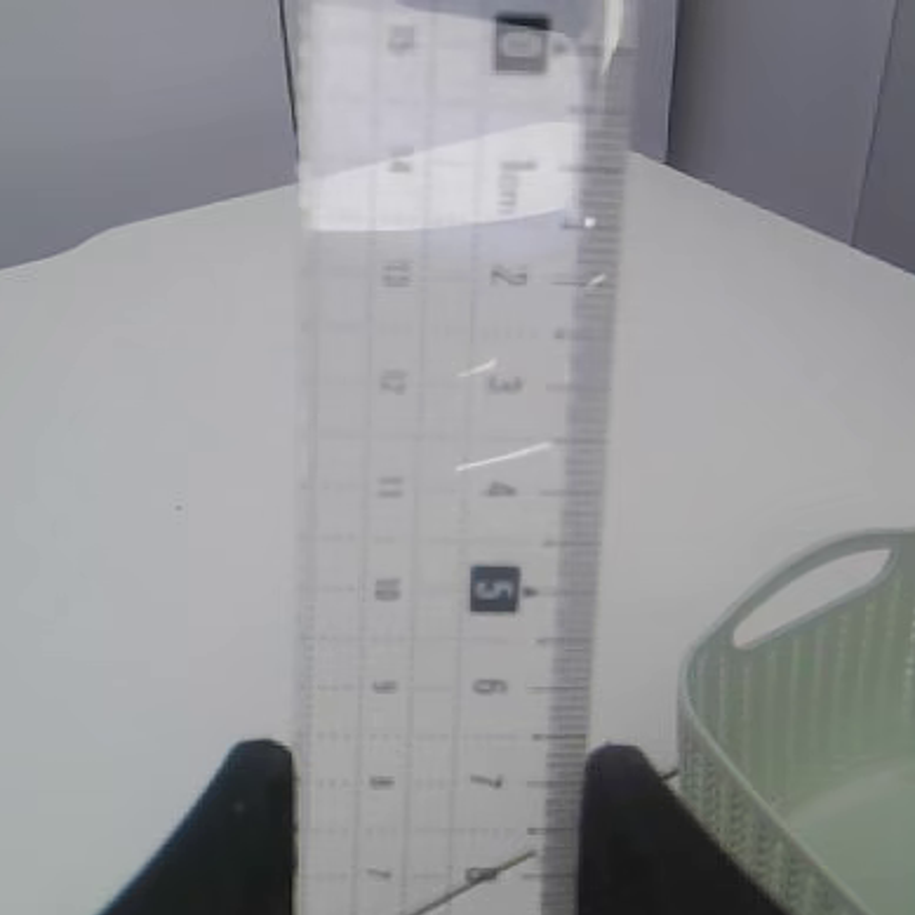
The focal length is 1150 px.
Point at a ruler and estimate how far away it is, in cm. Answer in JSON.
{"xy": [464, 123], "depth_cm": 10.7}
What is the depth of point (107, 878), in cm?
38.9
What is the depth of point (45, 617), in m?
0.499
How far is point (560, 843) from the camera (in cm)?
10.9
